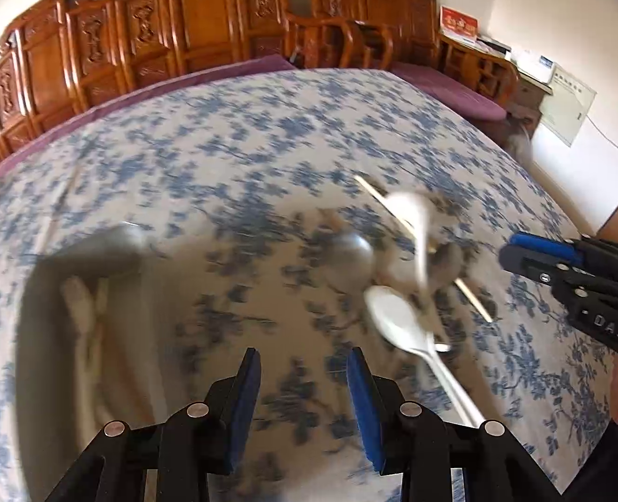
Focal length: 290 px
Q: distance between the point at (375, 67) and the white ladle spoon near (407, 205) (mm)? A rough figure will do.
About 752 mm.
Find the real distance, not the image one, between the point at (489, 103) and the white plastic spoon near (398, 324). Report lengths in mm. A rough figure will do.
About 1196 mm.
Tell me the distance between the camera and the white plastic spoon near (398, 324). Report lengths in mm. A rough figure will do.
About 180 mm.
Next, the distance between the metal spoon near (352, 257) and the point at (361, 163). Report lengths in mm. A rough figure will do.
About 142 mm.
For my depth test, please say which of the white ladle spoon near (407, 205) and the point at (428, 362) is the farther object.
The white ladle spoon near (407, 205).
How much larger is the depth of the point at (489, 103) than that of the point at (326, 410) (mm)? A rough figure will do.
About 735 mm.
camera to the metal spoon near (352, 257) distance pls
Report lengths in mm. A rough figure will do.
About 231 mm.
